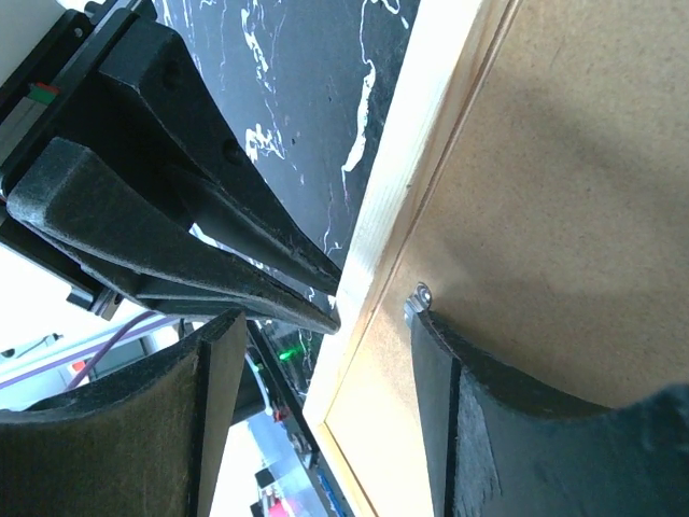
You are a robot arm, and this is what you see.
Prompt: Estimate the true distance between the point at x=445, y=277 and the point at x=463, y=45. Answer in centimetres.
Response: 6.5

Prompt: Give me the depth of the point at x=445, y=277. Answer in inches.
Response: 5.2

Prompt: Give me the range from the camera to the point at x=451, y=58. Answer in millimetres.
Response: 89

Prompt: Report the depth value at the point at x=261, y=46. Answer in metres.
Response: 0.216

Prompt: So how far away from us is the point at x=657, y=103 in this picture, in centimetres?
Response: 7.0

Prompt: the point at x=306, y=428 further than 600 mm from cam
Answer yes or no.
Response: no

